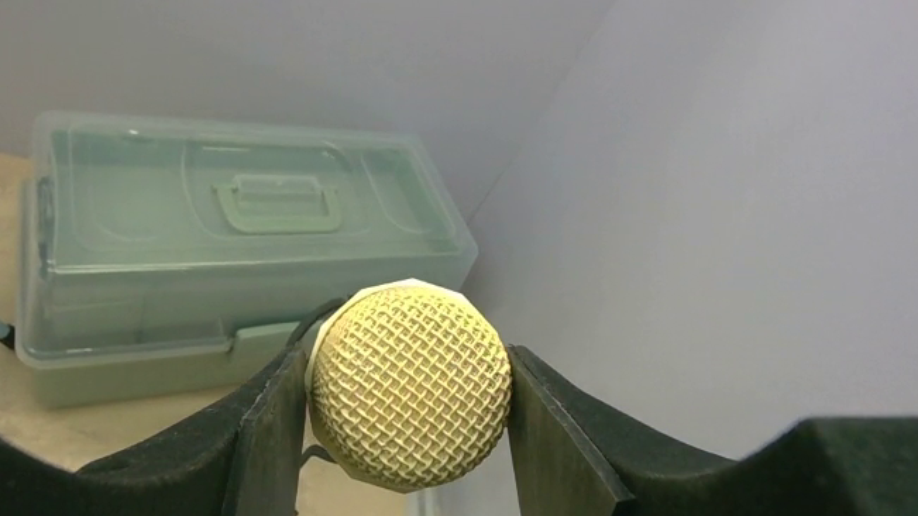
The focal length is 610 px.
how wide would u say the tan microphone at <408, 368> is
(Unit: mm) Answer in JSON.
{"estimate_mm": 42}
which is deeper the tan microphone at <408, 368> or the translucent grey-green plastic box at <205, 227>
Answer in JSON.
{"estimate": "translucent grey-green plastic box"}
